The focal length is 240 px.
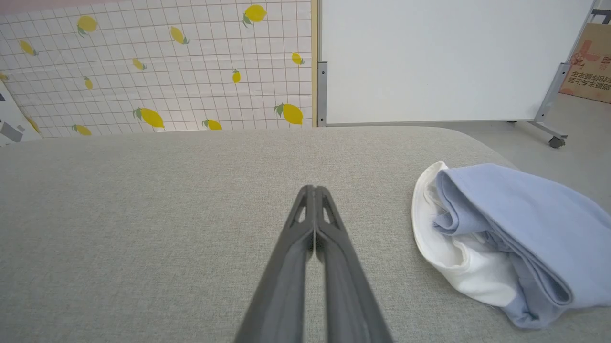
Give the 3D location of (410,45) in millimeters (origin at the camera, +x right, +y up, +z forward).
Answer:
(451, 537, 998)

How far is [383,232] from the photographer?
252mm

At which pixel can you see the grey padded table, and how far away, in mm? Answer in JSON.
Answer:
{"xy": [143, 215], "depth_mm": 274}

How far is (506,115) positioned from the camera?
47.67 inches

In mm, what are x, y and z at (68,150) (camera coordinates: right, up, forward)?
(-440, 39, 420)

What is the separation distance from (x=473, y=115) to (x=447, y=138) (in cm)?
98.3

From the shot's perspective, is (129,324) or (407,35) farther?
(407,35)

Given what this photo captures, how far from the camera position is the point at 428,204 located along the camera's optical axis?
284 mm

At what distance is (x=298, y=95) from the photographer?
37.43 inches

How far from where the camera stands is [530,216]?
21.6 centimetres

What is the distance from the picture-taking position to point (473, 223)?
0.223m

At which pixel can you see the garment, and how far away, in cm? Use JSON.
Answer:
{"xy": [515, 228], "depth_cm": 20.2}

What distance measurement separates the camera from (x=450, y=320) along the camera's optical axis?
18.8cm

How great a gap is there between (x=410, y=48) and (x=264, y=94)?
0.659 meters

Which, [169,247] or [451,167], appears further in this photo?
[451,167]

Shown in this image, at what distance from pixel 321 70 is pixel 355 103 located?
0.772 ft

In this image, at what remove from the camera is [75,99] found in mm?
929

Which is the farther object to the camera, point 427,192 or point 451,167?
point 451,167

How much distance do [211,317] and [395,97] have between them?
1.169m
